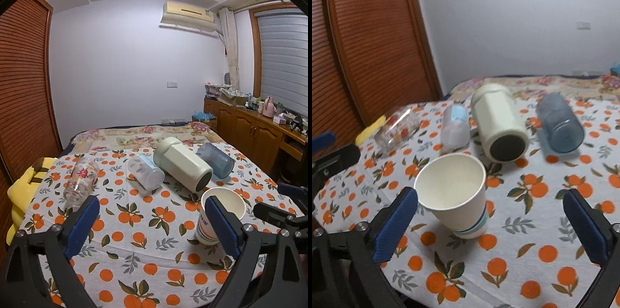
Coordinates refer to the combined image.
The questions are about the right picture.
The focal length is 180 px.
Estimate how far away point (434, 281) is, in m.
0.14
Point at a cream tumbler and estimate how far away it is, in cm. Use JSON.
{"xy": [499, 120], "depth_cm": 25.7}
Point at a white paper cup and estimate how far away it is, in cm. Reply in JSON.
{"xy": [456, 192], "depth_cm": 19.0}
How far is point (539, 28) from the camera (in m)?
1.76
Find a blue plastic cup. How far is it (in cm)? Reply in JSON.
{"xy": [559, 126], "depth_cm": 25.4}
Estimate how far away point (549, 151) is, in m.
0.29
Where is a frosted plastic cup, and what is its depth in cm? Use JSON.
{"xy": [455, 126], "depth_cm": 31.2}
